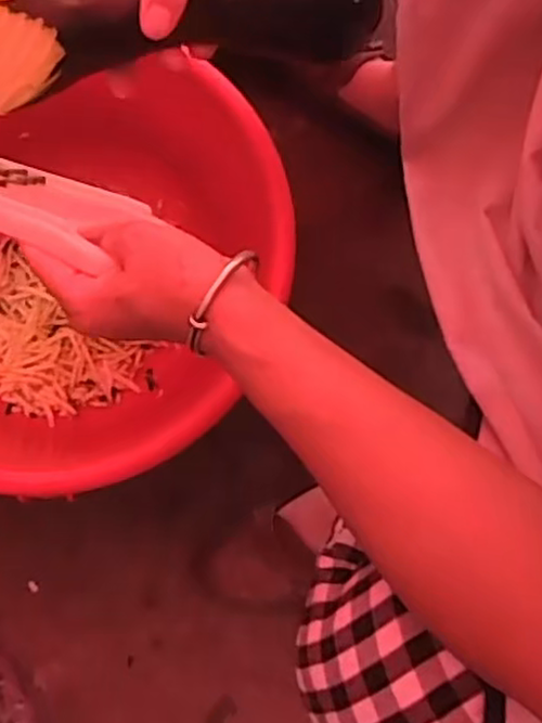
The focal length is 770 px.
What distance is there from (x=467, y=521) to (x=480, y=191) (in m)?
0.30

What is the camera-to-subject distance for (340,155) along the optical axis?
0.85 meters

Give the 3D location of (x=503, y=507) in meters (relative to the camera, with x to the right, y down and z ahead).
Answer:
(0.094, 0.058, 0.338)

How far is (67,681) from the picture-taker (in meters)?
0.79

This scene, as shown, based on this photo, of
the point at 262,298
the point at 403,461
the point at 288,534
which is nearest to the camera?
the point at 403,461

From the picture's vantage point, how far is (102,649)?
0.80m

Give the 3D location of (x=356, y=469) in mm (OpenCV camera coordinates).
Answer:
(36, 46, 354)

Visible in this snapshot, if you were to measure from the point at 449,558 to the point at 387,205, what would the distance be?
60.0 cm

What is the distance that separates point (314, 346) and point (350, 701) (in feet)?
0.53

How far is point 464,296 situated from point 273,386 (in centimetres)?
20.9

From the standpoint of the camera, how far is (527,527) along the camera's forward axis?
1.089 ft

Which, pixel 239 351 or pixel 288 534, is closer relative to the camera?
pixel 239 351

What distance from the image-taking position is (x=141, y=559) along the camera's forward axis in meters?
0.81

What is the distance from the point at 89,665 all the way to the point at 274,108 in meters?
0.61

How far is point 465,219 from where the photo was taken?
55.6 centimetres

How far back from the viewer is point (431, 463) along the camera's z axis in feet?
1.16

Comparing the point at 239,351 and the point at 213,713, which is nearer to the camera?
the point at 239,351

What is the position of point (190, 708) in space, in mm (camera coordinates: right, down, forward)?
(-85, 343, 812)

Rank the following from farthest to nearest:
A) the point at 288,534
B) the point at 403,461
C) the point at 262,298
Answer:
the point at 288,534
the point at 262,298
the point at 403,461

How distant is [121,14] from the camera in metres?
0.41

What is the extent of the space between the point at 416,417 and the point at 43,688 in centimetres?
59.1

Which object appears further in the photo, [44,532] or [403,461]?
[44,532]

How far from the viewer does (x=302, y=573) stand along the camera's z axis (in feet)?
2.62
